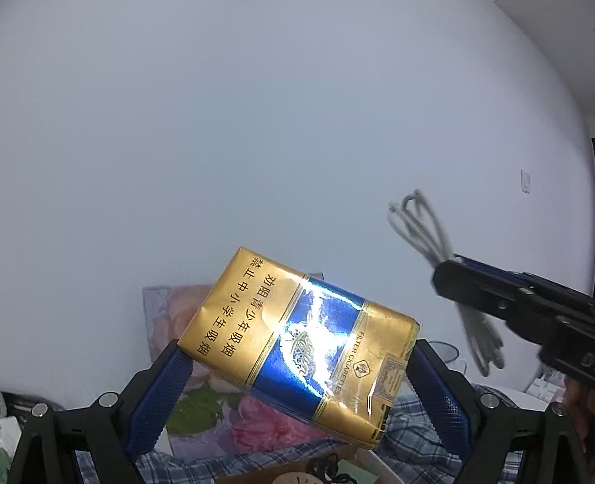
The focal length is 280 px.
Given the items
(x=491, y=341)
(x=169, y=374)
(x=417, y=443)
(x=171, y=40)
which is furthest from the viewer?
(x=171, y=40)

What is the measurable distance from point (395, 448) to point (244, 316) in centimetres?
43.1

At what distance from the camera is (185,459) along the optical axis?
327 mm

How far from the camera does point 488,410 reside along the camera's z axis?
57 millimetres

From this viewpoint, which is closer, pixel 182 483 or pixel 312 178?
pixel 182 483

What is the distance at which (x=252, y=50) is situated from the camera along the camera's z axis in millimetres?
453

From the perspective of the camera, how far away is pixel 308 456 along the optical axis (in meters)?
0.35

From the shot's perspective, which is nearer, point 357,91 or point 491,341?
point 491,341

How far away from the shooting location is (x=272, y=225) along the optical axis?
19.15 inches

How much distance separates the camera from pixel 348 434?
80mm

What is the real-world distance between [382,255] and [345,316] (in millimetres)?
498

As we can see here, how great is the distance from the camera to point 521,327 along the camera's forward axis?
0.09 meters

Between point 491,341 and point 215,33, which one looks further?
point 215,33

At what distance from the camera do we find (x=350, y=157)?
0.54m

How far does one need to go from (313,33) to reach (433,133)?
387mm

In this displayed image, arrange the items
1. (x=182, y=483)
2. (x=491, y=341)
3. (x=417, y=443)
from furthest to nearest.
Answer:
1. (x=417, y=443)
2. (x=182, y=483)
3. (x=491, y=341)

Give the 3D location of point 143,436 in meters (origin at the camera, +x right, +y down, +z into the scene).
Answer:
(-0.047, 0.057, 0.059)

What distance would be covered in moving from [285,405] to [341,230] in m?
0.47

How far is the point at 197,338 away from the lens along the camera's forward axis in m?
0.10

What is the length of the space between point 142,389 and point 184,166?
1.376 ft

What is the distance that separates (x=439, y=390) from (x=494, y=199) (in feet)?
2.96

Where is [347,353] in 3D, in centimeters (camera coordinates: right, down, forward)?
(1.9, 4.1, 9.7)

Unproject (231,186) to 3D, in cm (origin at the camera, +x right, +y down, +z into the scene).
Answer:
(-11.1, -9.4, 45.7)
